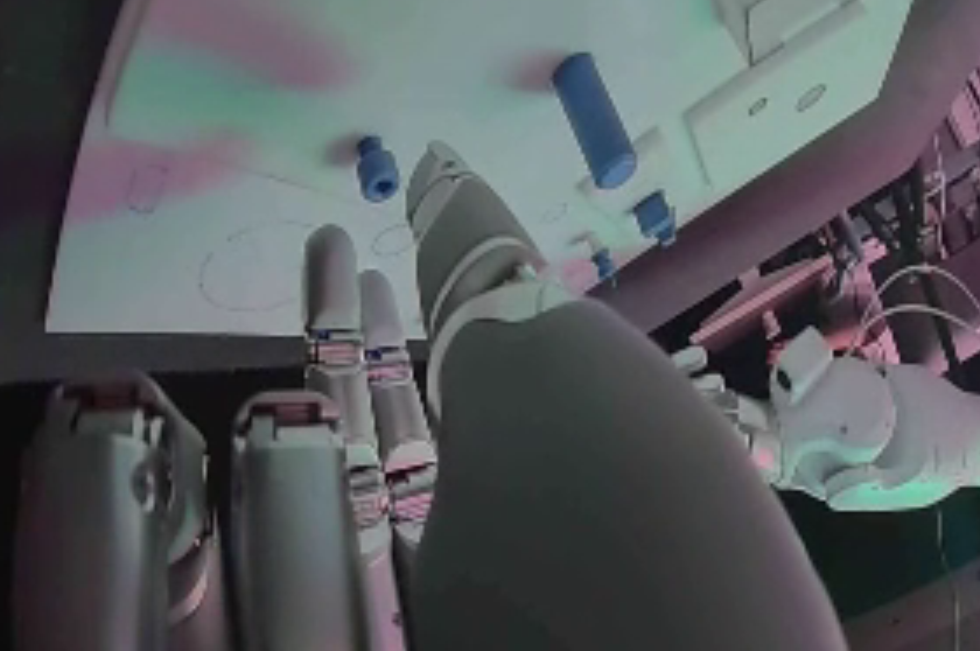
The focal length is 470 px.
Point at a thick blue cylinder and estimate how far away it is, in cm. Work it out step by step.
Position in the image: (593, 113)
Edge pixels: (566, 60), (623, 184)
Apparent span = √((623 − 566)² + (184 − 60)²) = 136 px
Actual span ≈ 4.1 cm
Distance = focal length × actual span / apparent span = 470 × 4.1 / 136 = 14.2 cm
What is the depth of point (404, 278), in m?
0.26
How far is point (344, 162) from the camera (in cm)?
16.5
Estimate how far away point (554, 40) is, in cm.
15.1
